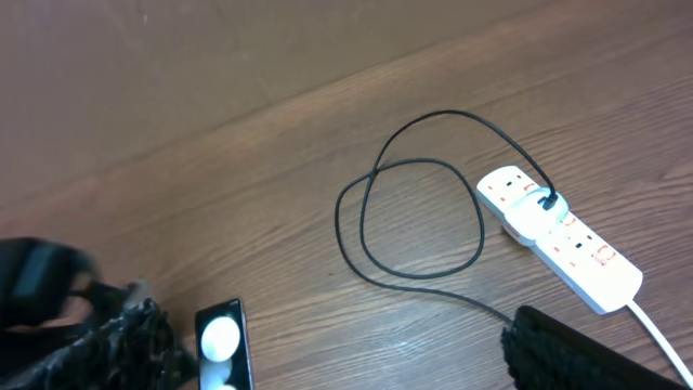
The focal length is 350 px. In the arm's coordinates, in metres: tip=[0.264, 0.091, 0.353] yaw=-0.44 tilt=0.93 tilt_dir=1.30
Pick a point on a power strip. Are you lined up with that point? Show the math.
Power strip: pixel (598, 272)
Spot straight below the gripper: (408, 365)
Offset right in the picture ≈ 0.217 m
Offset up in the picture ≈ 0.093 m
Picture right, in the arm's axes = (cos(yaw), sin(yaw)) = (cos(-0.44), sin(-0.44)) = (0.905, -0.426)
Picture up, in the arm's axes = (-sin(yaw), cos(yaw)) = (0.426, 0.905)
Move = offset right × picture right + offset up × picture up = 0.217 × (0.905, -0.426) + 0.093 × (0.426, 0.905) = (0.236, -0.008) m
New position = tip + move = (0.264, 0.091) + (0.236, -0.008) = (0.500, 0.083) m
Length of the move = √(0.236² + (-0.008)²) = 0.236 m
Lined up (within 0.02 m)? 0.236 ≥ 0.02, so no
